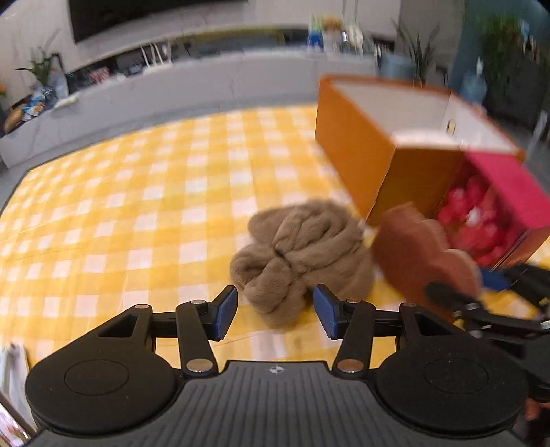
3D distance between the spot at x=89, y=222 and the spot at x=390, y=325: 380 millimeters
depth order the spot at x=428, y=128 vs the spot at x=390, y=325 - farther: the spot at x=428, y=128
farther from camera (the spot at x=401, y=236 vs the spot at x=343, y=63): the spot at x=343, y=63
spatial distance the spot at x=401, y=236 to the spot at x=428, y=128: 376 millimeters
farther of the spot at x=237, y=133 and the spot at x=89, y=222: the spot at x=237, y=133
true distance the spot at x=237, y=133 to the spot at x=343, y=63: 1465 millimeters
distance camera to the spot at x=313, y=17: 1326 millimeters
